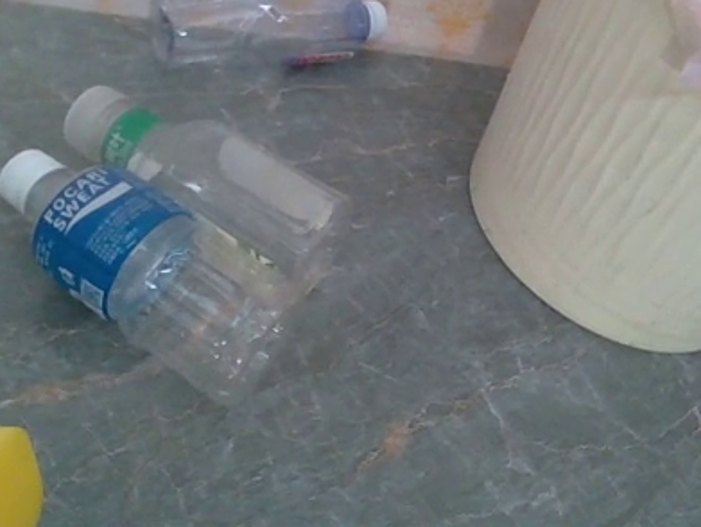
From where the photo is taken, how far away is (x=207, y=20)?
0.464 metres

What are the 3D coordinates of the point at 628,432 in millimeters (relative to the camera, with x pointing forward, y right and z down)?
(399, 157, 95)

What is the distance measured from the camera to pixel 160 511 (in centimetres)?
30.8

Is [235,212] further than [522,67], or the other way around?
[522,67]

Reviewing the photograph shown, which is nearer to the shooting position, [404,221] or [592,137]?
[592,137]

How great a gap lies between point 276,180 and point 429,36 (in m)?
0.297

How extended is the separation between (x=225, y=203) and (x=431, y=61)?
12.00 inches

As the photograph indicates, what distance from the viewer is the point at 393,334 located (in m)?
0.400

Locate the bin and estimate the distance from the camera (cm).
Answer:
(657,201), 35.5 cm

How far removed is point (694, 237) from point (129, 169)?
0.983ft

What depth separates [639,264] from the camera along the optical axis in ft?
1.272

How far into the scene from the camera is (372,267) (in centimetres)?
42.5

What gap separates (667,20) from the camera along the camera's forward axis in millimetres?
300

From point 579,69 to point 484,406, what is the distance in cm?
18.6

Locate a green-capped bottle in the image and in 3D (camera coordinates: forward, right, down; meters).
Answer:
(208, 156), at (0.373, -0.075, -0.057)

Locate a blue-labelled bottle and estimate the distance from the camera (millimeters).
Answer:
[128, 264], 314 millimeters

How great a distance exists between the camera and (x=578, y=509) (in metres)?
0.361

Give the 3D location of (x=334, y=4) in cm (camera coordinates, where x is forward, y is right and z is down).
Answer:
(52.2, -1.2, -19.7)

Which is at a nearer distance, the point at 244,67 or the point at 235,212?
the point at 235,212

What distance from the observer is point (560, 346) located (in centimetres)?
42.7
